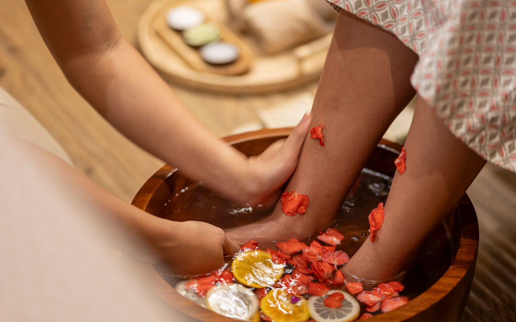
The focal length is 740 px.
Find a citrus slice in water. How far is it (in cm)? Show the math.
Pixel: (233, 301)
Endpoints: (206, 294), (257, 308)
Size in the image = sqrt((257 - 206)**2 + (308 - 294)**2) = 53 px
True size ~ 5.3 cm
Depth = focal length * true size / size in the image = 740 * 5.3 / 53 = 74.0 cm
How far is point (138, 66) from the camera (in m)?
0.820
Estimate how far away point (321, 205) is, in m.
0.821
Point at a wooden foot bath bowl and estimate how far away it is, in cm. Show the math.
Pixel: (421, 283)
Endpoints: (134, 201), (472, 263)
Size in the image = sqrt((472 - 134)**2 + (263 - 201)**2) = 344 px
True size ~ 35.4 cm
Depth = focal length * true size / size in the image = 740 * 35.4 / 344 = 76.2 cm
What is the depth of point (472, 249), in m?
0.710
